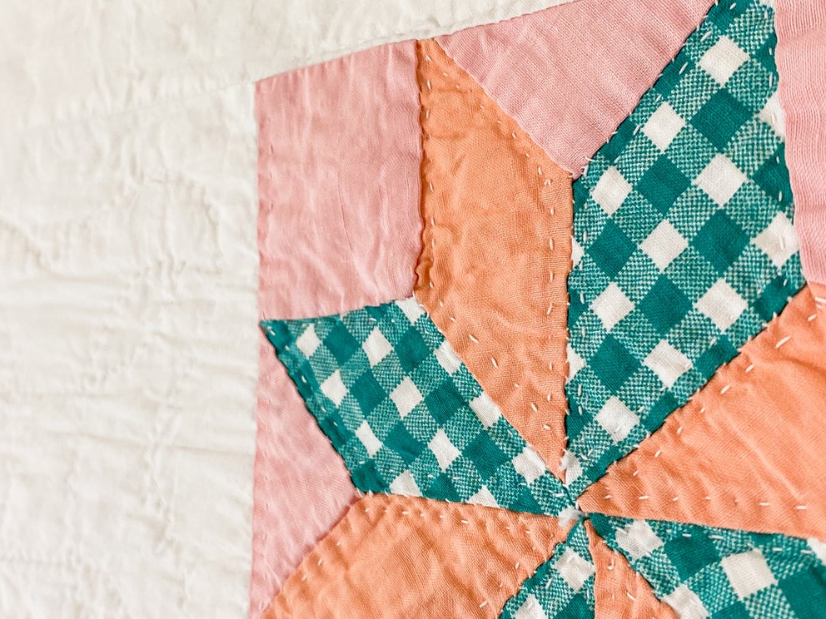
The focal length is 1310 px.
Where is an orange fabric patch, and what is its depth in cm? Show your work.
Pixel: (494, 249)
Edges: (433, 41), (554, 470)
Size in the image = √((554 − 433)² + (470 − 41)²) = 446 px
Actual size ≈ 12.0 cm
Depth = focal length × actual size ÷ size in the image = 1310 × 12.0 ÷ 446 = 35.2 cm
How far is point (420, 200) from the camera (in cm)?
37.0
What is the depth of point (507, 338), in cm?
34.6
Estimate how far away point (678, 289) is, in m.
0.312
